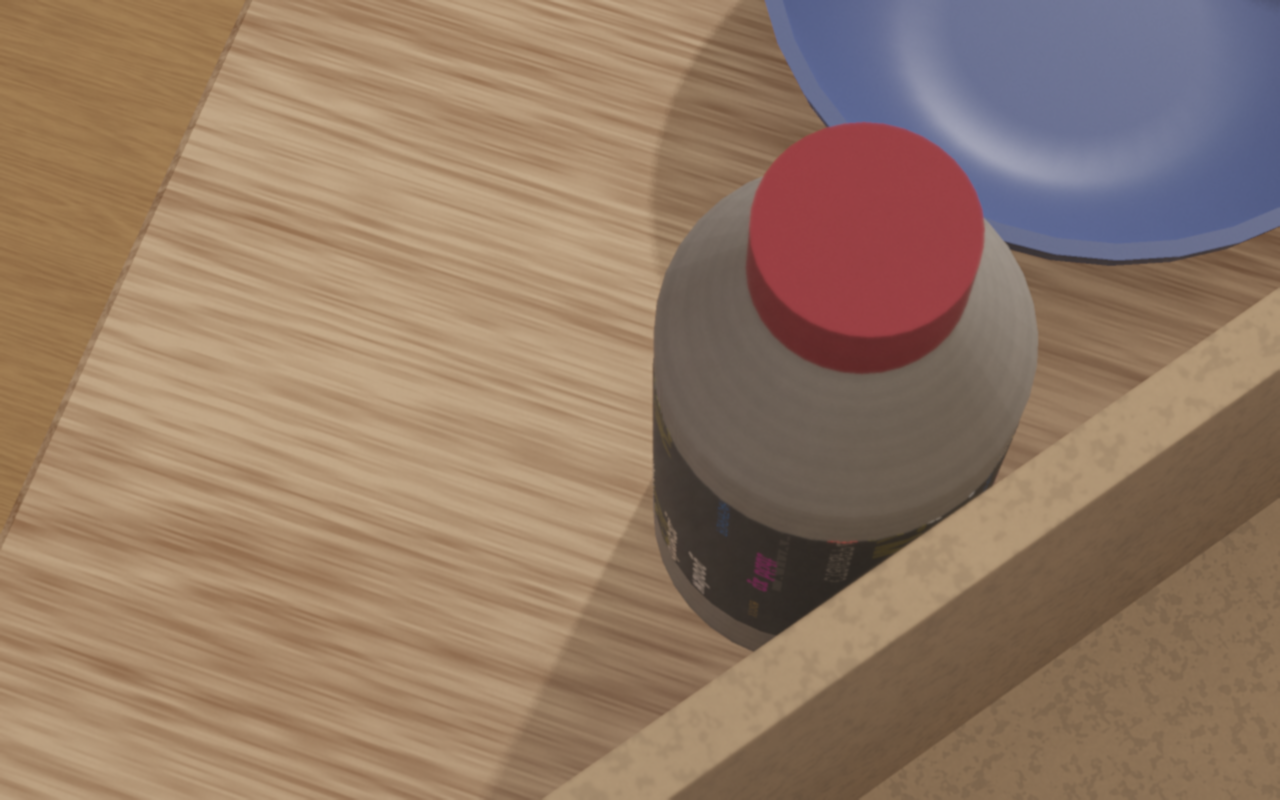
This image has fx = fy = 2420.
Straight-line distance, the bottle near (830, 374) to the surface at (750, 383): 1.3cm.
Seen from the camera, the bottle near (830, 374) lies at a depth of 31.8cm.
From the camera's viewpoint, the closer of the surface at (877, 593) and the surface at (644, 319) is the surface at (877, 593).
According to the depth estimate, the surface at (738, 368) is 32.6cm from the camera.
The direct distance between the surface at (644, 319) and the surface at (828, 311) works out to 12.9cm.
